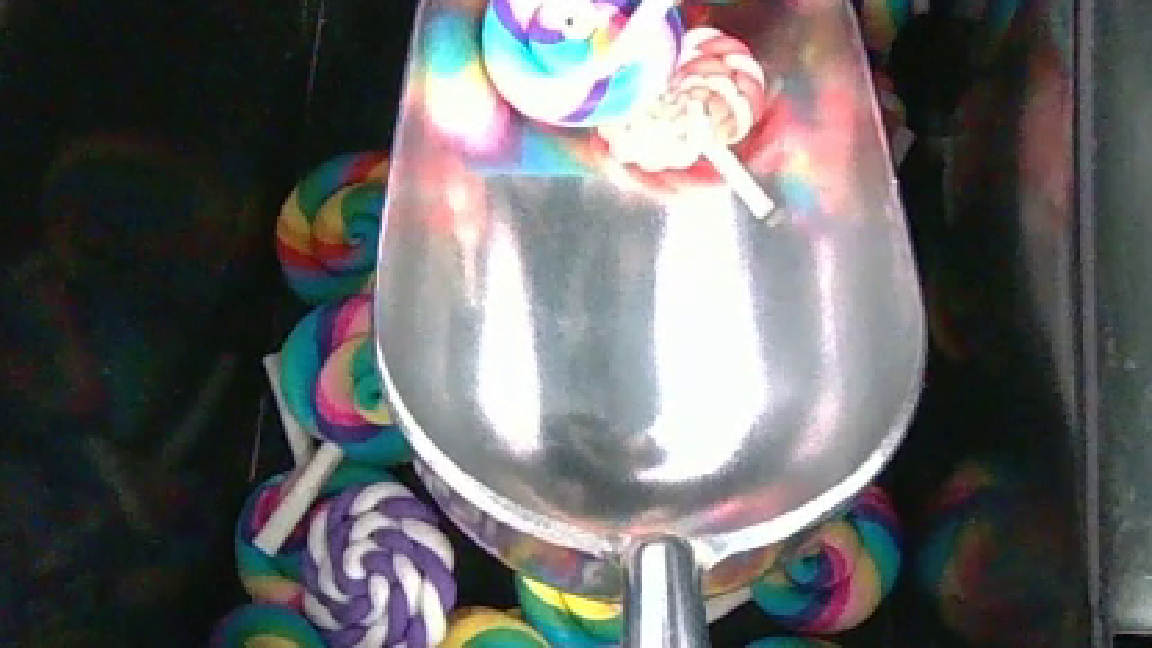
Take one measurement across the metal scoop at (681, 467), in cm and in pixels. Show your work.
Physical span: about 4.3 cm
Opposite edges: (421, 472), (881, 464)
Span in pixels = sqrt((881 - 421)^2 + (472 - 464)^2) = 460 px
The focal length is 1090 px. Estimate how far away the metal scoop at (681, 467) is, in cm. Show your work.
Depth = focal length * physical span / span in pixels = 1090 * 4.3 / 460 = 10.2 cm
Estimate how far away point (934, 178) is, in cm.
15.0
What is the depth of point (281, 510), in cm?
15.1
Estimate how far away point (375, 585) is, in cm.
14.7
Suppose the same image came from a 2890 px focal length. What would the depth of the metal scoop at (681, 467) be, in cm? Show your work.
Depth = focal length * physical span / span in pixels = 2890 * 4.3 / 460 = 27.0 cm
